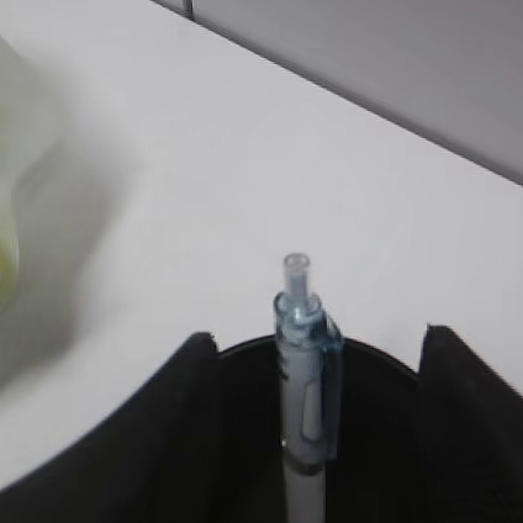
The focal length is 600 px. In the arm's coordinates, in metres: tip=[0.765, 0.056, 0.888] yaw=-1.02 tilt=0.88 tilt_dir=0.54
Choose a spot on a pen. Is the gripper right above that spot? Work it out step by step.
Pen: pixel (304, 436)
Where the gripper would land: (322, 397)
Gap right in the image: about -0.004 m
Gap up in the image: about -0.007 m
Image right, in the arm's axes = (cos(yaw), sin(yaw)) = (cos(-1.02), sin(-1.02)) = (0.523, -0.852)
Image up, in the arm's axes = (-sin(yaw), cos(yaw)) = (0.852, 0.523)
Move = gap right * image right + gap up * image up = -0.004 * (0.523, -0.852) + (-0.007) * (0.852, 0.523) = (-0.008, 0.000) m
Target = tip + move = (0.765, 0.056) + (-0.008, 0.000) = (0.757, 0.056) m
Distance to move = sqrt((-0.008)^2 + 0.000^2) = 0.008 m
Lined up (within 0.02 m)? 0.008 < 0.02, so yes
